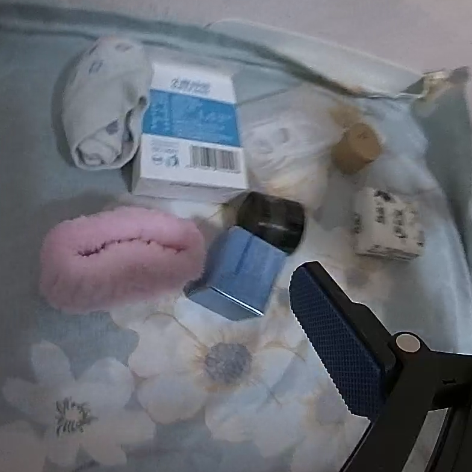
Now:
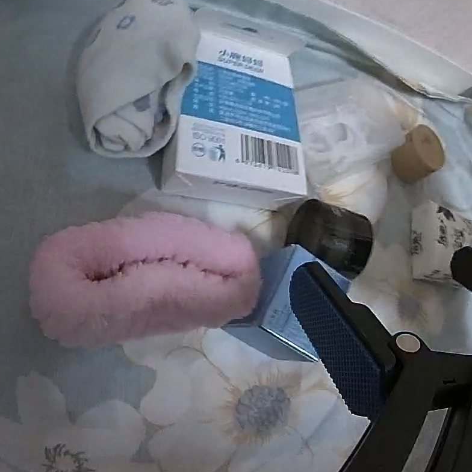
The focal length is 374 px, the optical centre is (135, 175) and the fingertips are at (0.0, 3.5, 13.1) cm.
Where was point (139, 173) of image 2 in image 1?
[114, 180]
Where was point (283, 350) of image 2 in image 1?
[237, 309]
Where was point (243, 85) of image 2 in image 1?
[192, 106]
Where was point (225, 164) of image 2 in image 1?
[179, 169]
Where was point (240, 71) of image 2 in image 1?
[190, 94]
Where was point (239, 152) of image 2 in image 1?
[190, 159]
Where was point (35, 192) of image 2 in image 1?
[35, 201]
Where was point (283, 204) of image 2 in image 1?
[231, 198]
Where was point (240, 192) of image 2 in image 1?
[192, 190]
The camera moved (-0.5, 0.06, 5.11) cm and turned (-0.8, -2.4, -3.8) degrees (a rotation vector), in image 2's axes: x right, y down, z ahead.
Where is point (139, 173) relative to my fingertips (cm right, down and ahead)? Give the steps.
Same point in image 1: (114, 180)
Lens distortion: small
Corrected for the turn = (114, 180) rotated by (0.8, 2.4, 3.8) degrees = (130, 174)
Parallax in x = 130 - 139 = -9 px, too small to triangulate
Depth by eye: about 18.9 cm
Right of the camera = (x - centre x) * depth / focal length = (139 - 135) * 18.9 / 374 = 0.2 cm
Down from the camera = (y - centre y) * depth / focal length = (173 - 175) * 18.9 / 374 = -0.1 cm
From the fingertips = (right, down, depth) - fingertips = (0.2, -0.1, 18.9) - (0.0, 3.5, 13.1) = (0.2, -3.6, 5.8) cm
Between the fingers? no
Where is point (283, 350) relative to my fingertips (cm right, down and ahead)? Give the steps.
Same point in image 1: (237, 309)
Lens distortion: too large to triangulate
Depth by eye: about 13.9 cm
Right of the camera: about 6.4 cm
Down from the camera: about 7.5 cm
From the fingertips = (right, down, depth) - fingertips = (6.4, 7.5, 13.9) - (0.0, 3.5, 13.1) = (6.4, 4.0, 0.8) cm
Between the fingers? no
